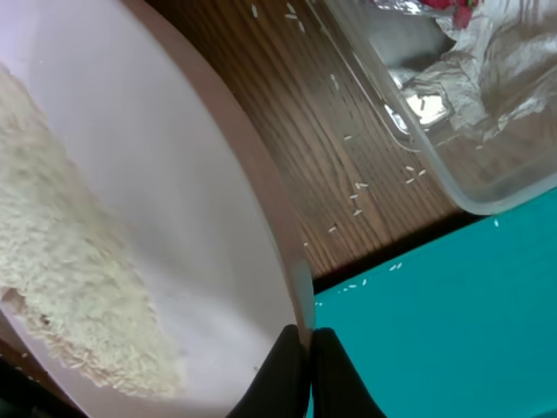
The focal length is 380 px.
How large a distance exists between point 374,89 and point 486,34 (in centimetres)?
6.9

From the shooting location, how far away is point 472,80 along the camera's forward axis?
0.641ft

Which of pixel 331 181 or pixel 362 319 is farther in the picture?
pixel 362 319

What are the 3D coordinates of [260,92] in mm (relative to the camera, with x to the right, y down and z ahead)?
(-11, -74, 242)

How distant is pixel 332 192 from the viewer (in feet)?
0.90

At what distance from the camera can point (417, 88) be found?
199 millimetres

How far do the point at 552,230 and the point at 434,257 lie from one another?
94 mm

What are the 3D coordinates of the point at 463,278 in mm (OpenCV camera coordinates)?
(155, 58, 303)

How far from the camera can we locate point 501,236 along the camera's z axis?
0.28 m

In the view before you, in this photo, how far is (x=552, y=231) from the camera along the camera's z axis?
279 millimetres

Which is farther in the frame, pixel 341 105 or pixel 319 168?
pixel 319 168

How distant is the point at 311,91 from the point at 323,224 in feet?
0.33

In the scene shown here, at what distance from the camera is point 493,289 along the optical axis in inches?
12.14

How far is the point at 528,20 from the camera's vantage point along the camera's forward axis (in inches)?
7.50

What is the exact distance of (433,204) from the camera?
10.84 inches

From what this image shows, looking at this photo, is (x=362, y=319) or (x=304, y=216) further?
(x=362, y=319)

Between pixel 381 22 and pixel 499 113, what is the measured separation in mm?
85
